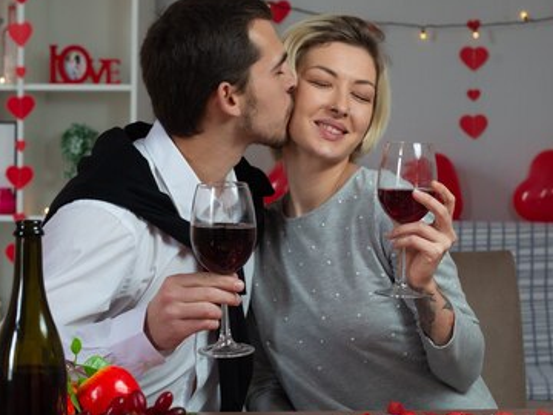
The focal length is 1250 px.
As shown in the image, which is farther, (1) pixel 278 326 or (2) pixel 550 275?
(2) pixel 550 275

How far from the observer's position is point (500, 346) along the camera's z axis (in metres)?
2.65

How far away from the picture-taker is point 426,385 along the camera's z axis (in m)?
2.30

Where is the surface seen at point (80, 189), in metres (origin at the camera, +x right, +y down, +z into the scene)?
(-0.35, -0.03, 2.21)

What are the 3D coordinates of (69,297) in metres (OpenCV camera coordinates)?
(-0.35, 0.15, 2.11)

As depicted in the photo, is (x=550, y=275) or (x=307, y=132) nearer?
(x=307, y=132)

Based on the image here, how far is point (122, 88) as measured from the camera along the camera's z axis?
4663mm

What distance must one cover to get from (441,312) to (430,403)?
248 mm

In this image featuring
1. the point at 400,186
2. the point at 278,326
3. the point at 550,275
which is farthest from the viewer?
the point at 550,275

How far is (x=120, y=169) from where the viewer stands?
7.25 ft

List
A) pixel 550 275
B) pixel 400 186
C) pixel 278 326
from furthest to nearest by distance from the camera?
pixel 550 275, pixel 278 326, pixel 400 186

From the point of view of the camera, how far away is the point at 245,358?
2.22 meters

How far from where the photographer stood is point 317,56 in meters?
2.44

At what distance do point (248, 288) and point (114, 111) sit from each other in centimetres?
277

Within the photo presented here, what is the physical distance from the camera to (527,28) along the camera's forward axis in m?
4.97

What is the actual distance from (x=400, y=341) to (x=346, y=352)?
10 cm

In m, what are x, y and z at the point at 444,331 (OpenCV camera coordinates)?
(0.29, 0.21, 2.14)

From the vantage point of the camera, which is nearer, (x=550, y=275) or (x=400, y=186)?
(x=400, y=186)

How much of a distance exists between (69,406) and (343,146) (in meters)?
1.02

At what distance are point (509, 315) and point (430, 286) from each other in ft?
2.10

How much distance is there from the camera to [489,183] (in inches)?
196

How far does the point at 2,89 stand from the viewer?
4777mm

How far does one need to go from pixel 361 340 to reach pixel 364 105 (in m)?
0.47
